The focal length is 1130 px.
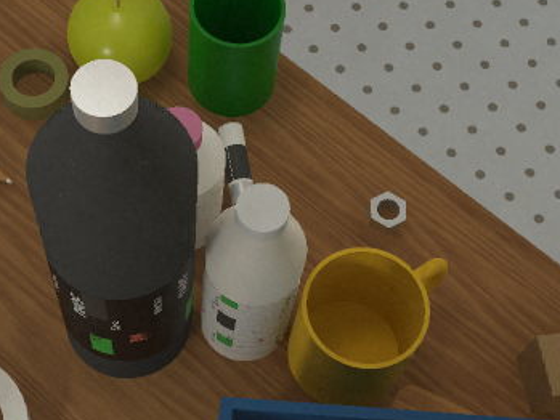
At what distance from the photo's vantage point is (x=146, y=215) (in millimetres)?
553

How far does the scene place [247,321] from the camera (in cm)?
70.5

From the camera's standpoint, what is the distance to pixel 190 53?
82.4 cm

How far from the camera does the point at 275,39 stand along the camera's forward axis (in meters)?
0.788

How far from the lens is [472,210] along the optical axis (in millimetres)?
845

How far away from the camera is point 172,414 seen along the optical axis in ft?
2.495

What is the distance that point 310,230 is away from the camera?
827mm

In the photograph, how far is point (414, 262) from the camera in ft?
2.700

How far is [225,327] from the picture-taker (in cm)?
72.8
